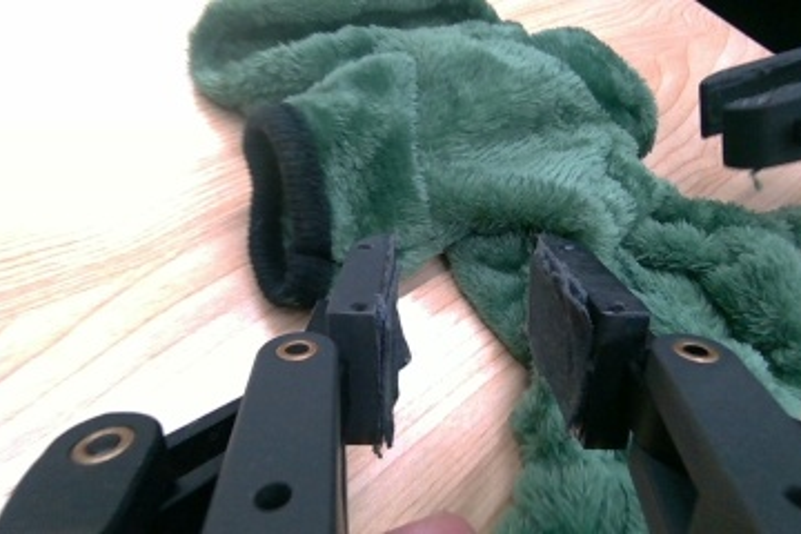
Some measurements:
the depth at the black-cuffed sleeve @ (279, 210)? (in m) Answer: 0.128 m.
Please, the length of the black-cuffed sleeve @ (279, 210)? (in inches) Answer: 2.0 in.
